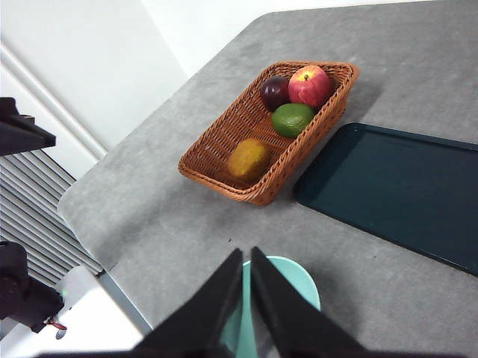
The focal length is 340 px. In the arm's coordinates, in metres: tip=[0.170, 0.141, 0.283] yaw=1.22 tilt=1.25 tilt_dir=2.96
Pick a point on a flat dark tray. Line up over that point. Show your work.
Flat dark tray: at (395, 186)
Going straight down, the gripper lands: below the picture
Gap right in the picture ≈ 0.090 m
Gap up in the picture ≈ 0.236 m
Picture right, in the arm's axes = (cos(yaw), sin(yaw)) = (cos(1.22), sin(1.22)) = (0.344, 0.939)
Picture up, in the arm's axes = (-sin(yaw), cos(yaw)) = (-0.939, 0.344)
Move = gap right × picture right + gap up × picture up = 0.090 × (0.344, 0.939) + 0.236 × (-0.939, 0.344) = (-0.191, 0.166) m
Target = tip + move = (0.170, 0.141) + (-0.191, 0.166) = (-0.021, 0.307) m
Distance to move = √((-0.191)² + 0.166²) = 0.253 m
Lined up before moving (within 0.02 m)? 0.253 ≥ 0.02, so no
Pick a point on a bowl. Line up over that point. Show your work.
Bowl: at (306, 283)
Going straight down, the gripper lands: below the picture
Gap right in the picture ≈ -0.031 m
Gap up in the picture ≈ 0.110 m
Picture right, in the arm's axes = (cos(yaw), sin(yaw)) = (cos(1.22), sin(1.22)) = (0.344, 0.939)
Picture up, in the arm's axes = (-sin(yaw), cos(yaw)) = (-0.939, 0.344)
Move = gap right × picture right + gap up × picture up = -0.031 × (0.344, 0.939) + 0.110 × (-0.939, 0.344) = (-0.114, 0.009) m
Target = tip + move = (0.170, 0.141) + (-0.114, 0.009) = (0.056, 0.150) m
Distance to move = √((-0.114)² + 0.009²) = 0.114 m
Lined up before moving (within 0.02 m)? 0.114 ≥ 0.02, so no
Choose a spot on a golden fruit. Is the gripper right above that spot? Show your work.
Golden fruit: at (249, 159)
Going straight down, the gripper lands: below the picture
Gap right in the picture ≈ -0.083 m
Gap up in the picture ≈ 0.316 m
Picture right, in the arm's axes = (cos(yaw), sin(yaw)) = (cos(1.22), sin(1.22)) = (0.344, 0.939)
Picture up, in the arm's axes = (-sin(yaw), cos(yaw)) = (-0.939, 0.344)
Move = gap right × picture right + gap up × picture up = -0.083 × (0.344, 0.939) + 0.316 × (-0.939, 0.344) = (-0.325, 0.031) m
Target = tip + move = (0.170, 0.141) + (-0.325, 0.031) = (-0.155, 0.172) m
Distance to move = √((-0.325)² + 0.031²) = 0.326 m
Lined up (within 0.02 m)? 0.326 ≥ 0.02, so no
